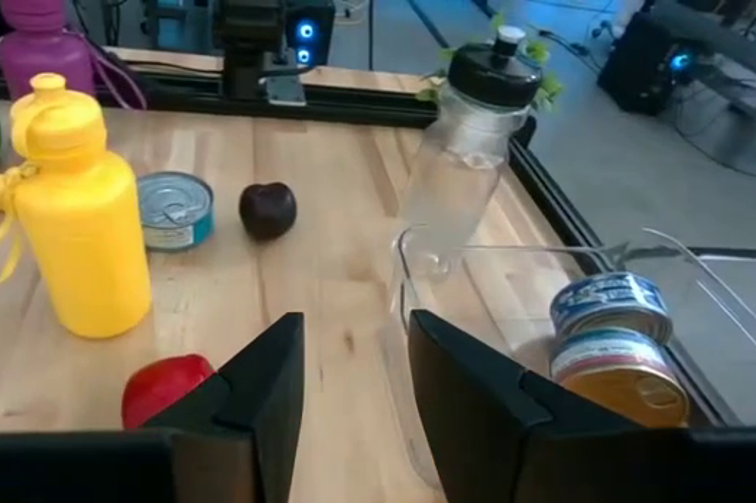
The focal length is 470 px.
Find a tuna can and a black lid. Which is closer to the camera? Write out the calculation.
Tuna can: pixel (175, 195), depth ≈ 44.8 cm
Black lid: pixel (496, 77), depth ≈ 32.9 cm
Compare the depths: 32.9 < 44.8
Closer: black lid
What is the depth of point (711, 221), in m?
2.281
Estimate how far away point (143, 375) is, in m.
0.291
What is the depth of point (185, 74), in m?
0.671
